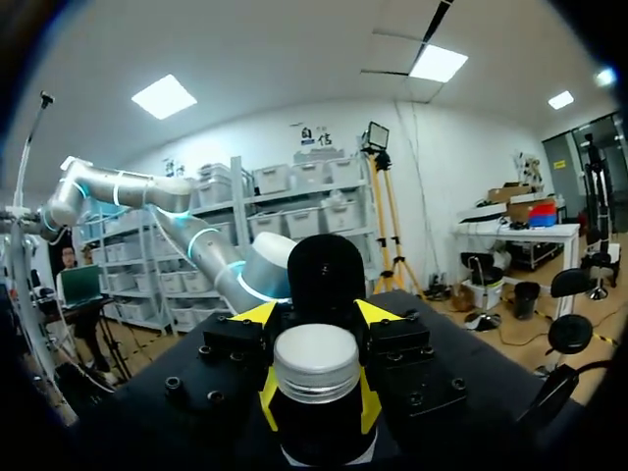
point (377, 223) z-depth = 1.7 meters
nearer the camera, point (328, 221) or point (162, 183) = Point (162, 183)
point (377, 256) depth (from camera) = 2.1 meters
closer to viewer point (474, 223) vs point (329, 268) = Point (329, 268)
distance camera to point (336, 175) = 1.8 meters
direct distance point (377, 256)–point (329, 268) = 2.0 meters
